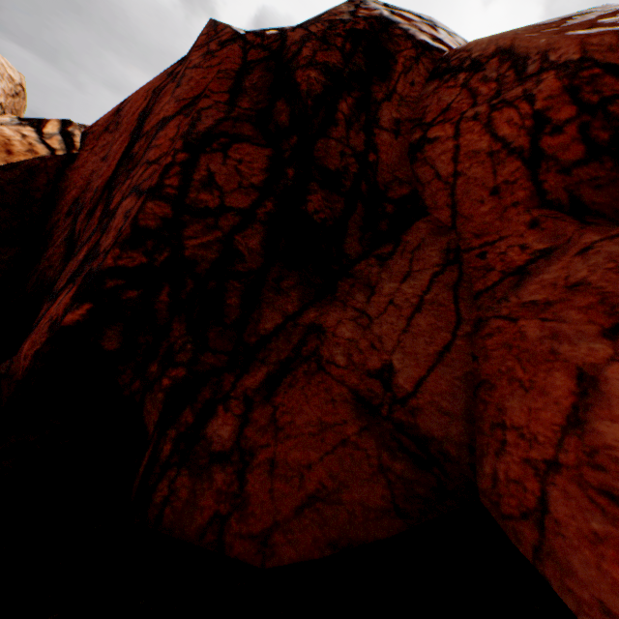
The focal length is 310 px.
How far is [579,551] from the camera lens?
2.51 metres

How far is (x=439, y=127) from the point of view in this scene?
596 cm

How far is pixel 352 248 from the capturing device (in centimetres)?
591

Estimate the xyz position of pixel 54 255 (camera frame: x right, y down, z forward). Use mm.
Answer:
(-6678, -1406, 8109)

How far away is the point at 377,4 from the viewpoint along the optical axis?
820 centimetres

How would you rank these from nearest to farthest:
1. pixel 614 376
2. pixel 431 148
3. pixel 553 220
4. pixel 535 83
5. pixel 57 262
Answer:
pixel 614 376 < pixel 553 220 < pixel 535 83 < pixel 431 148 < pixel 57 262

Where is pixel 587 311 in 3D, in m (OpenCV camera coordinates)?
(2.95, 0.03, 3.29)

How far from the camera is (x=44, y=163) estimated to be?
9.62 m

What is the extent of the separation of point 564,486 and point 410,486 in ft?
4.73

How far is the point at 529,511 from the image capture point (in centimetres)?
297

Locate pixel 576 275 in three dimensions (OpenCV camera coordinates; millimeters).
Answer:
(3163, -406, 3660)

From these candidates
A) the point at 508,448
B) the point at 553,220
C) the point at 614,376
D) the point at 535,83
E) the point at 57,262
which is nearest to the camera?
the point at 614,376

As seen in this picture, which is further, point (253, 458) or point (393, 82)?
point (393, 82)

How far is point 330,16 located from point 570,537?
10.3m

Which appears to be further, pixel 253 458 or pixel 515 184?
pixel 515 184

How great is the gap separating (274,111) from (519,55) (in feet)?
14.6

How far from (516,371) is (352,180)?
425cm

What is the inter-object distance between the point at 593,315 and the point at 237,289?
4419 mm

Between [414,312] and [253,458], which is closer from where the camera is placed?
[253,458]

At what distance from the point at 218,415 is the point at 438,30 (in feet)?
34.3

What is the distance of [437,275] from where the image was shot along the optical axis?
203 inches

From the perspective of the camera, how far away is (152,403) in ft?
14.7

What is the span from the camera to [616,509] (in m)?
2.43
